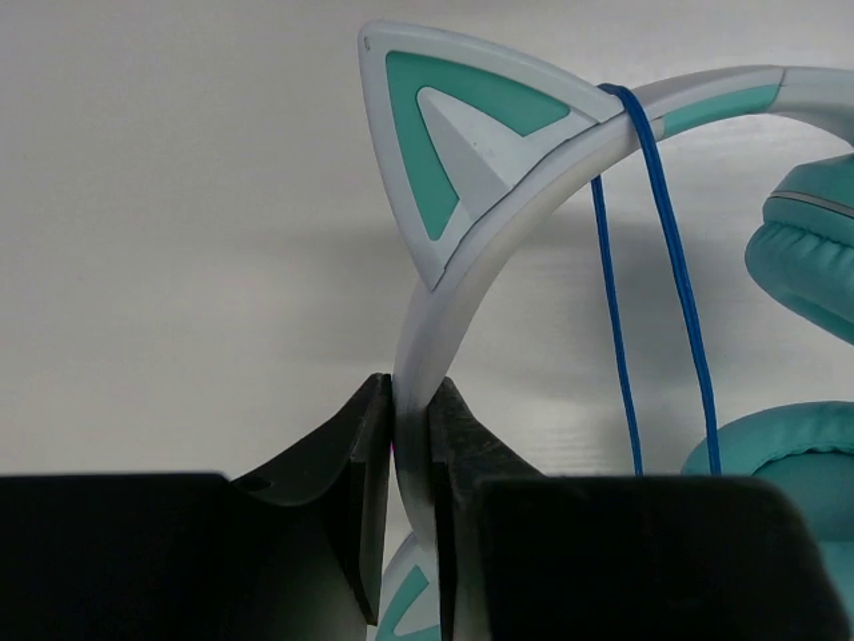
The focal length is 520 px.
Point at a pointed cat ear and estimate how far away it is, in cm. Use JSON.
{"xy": [467, 112], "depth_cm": 10.3}
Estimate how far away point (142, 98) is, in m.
0.263
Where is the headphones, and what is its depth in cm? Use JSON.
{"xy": [487, 134], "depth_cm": 10.4}
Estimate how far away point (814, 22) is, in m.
0.226
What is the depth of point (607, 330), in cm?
26.0
